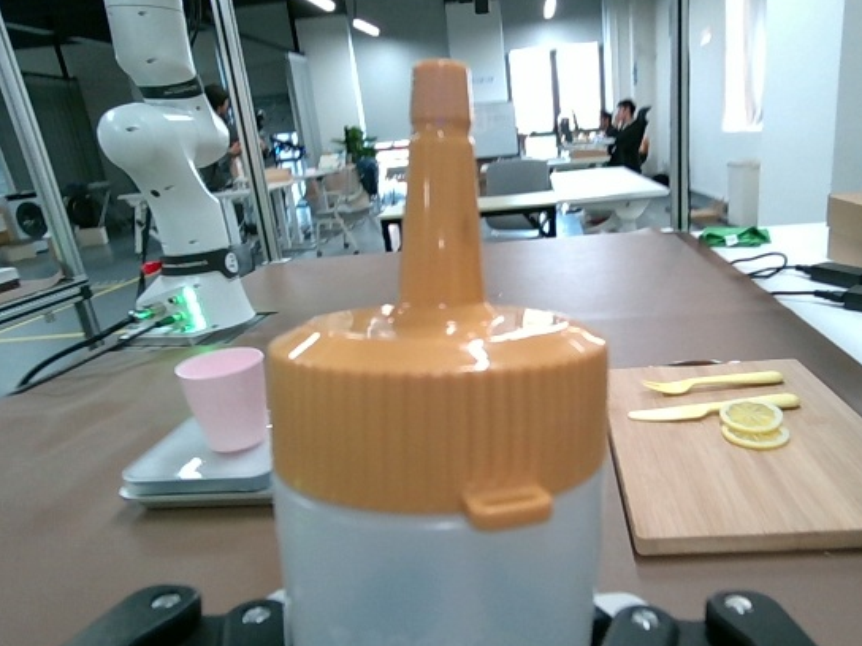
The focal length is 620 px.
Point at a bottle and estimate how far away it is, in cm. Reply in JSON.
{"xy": [438, 417], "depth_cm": 7.2}
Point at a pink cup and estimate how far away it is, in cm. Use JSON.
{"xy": [221, 380], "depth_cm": 54.5}
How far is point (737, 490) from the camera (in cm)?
49.2
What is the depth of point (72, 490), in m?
0.611
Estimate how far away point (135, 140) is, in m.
0.927
